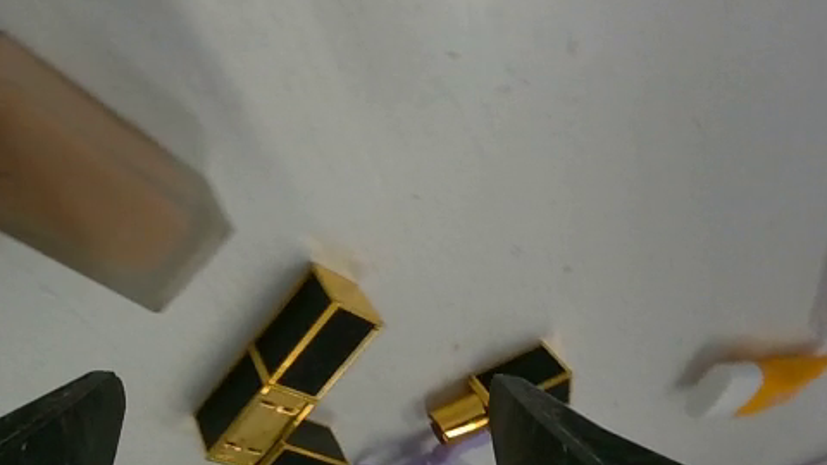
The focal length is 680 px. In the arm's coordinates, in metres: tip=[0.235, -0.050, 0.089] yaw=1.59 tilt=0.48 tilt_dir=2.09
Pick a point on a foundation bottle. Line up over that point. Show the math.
Foundation bottle: pixel (71, 200)
Spot straight below the gripper: (204, 216)
Gap right in the image ≈ -0.036 m
Gap up in the image ≈ 0.029 m
Image right, in the arm's axes = (cos(yaw), sin(yaw)) = (cos(1.59), sin(1.59)) = (-0.019, 1.000)
Image up, in the arm's axes = (-sin(yaw), cos(yaw)) = (-1.000, -0.019)
Move = gap right × image right + gap up × image up = -0.036 × (-0.019, 1.000) + 0.029 × (-1.000, -0.019) = (-0.028, -0.037) m
Target = tip + move = (0.235, -0.050) + (-0.028, -0.037) = (0.207, -0.087) m
Length of the move = √((-0.028)² + (-0.037)²) = 0.046 m
Lined up to begin with (within 0.02 m)? 0.046 ≥ 0.02, so no
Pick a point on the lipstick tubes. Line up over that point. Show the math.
Lipstick tubes: pixel (286, 359)
Spot straight below the gripper: (204, 216)
Gap right in the image ≈ 0.016 m
Gap up in the image ≈ -0.046 m
Image right, in the arm's axes = (cos(yaw), sin(yaw)) = (cos(1.59), sin(1.59)) = (-0.019, 1.000)
Image up, in the arm's axes = (-sin(yaw), cos(yaw)) = (-1.000, -0.019)
Move = gap right × image right + gap up × image up = 0.016 × (-0.019, 1.000) + (-0.046) × (-1.000, -0.019) = (0.046, 0.017) m
Target = tip + move = (0.235, -0.050) + (0.046, 0.017) = (0.281, -0.033) m
Length of the move = √(0.046² + 0.017²) = 0.049 m
Lined up to begin with (within 0.02 m)? 0.049 ≥ 0.02, so no
